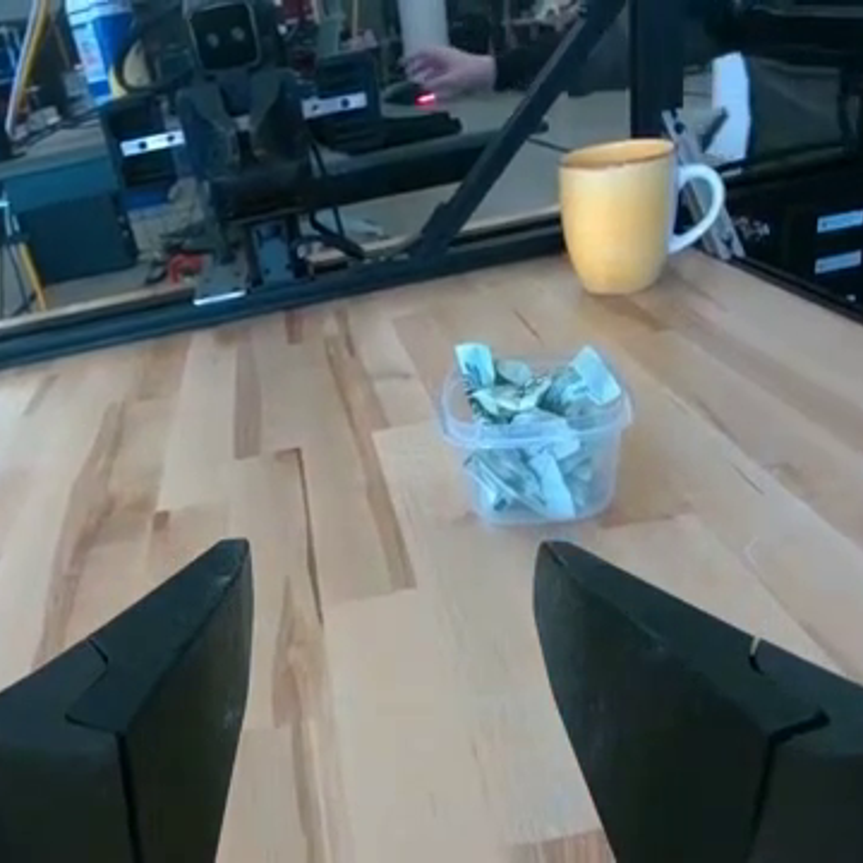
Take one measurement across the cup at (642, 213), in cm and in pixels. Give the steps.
Real span ~ 11.8 cm
Edge pixels: (638, 139), (647, 285)
Span in the image = sqrt((647 - 638)**2 + (285 - 139)**2) = 146 px
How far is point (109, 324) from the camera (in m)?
0.707
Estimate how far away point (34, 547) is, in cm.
43.7
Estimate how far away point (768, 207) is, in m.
0.712
